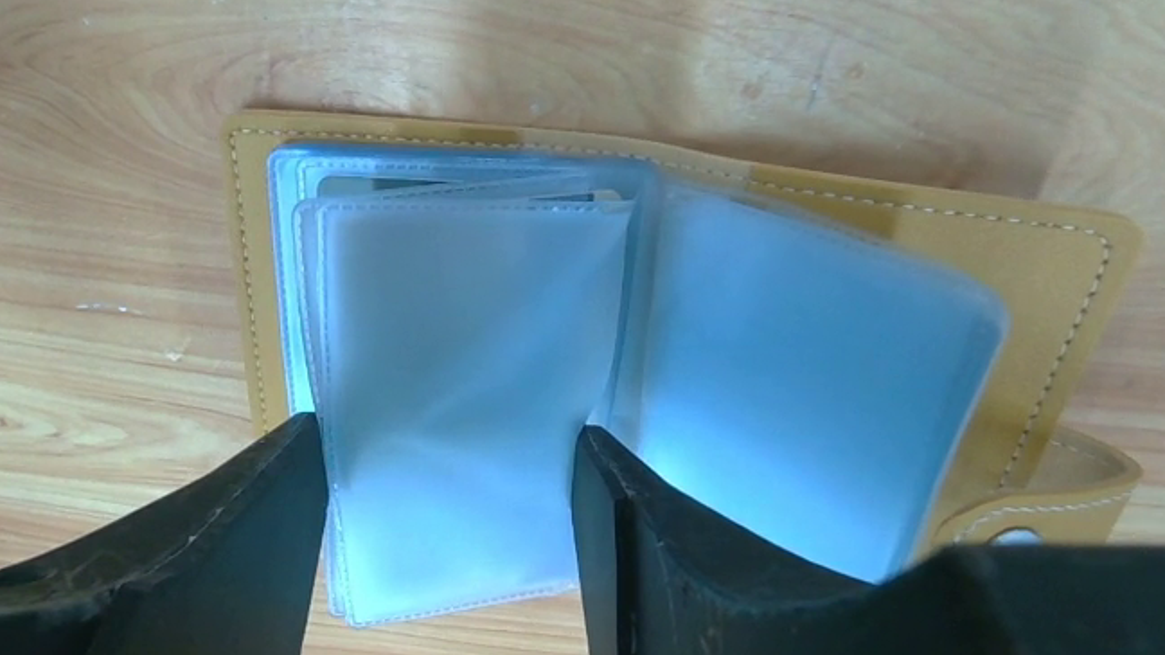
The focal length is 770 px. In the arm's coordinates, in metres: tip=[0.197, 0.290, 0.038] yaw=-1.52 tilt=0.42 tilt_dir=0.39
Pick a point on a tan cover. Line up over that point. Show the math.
Tan cover: pixel (1038, 479)
Spot straight below the gripper: (447, 434)
Gap right in the picture: about 0.117 m
Gap up in the picture: about -0.012 m
Picture right, in the arm's axes = (cos(yaw), sin(yaw)) = (cos(-1.52), sin(-1.52)) = (0.051, -0.999)
Picture up, in the arm's axes = (-sin(yaw), cos(yaw)) = (0.999, 0.051)
Move = gap right * picture right + gap up * picture up = 0.117 * (0.051, -0.999) + (-0.012) * (0.999, 0.051) = (-0.006, -0.117) m
Target = tip + move = (0.197, 0.290) + (-0.006, -0.117) = (0.191, 0.173) m
Distance to move = sqrt((-0.006)^2 + (-0.117)^2) = 0.117 m
Already lined up (within 0.02 m)? 0.117 >= 0.02, so no
